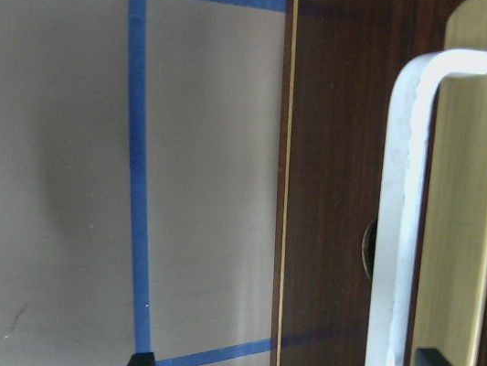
Which direction should the blue tape at (x=138, y=169) be pushed, away from the camera or toward the camera, so it ends up the same distance from the lens as the pale bent handle at (x=407, y=216)?
Toward the camera.

A vertical partition drawn in the image halfway between the blue tape at (x=138, y=169) and the pale bent handle at (x=407, y=216) splits the picture in two. Which part holds the blue tape at (x=138, y=169): right or left?
Left.

If the pale bent handle at (x=407, y=216) slid into the blue tape at (x=138, y=169), which way would the blue tape at (x=138, y=169) get knocked from the camera's view, right or left?
Left.

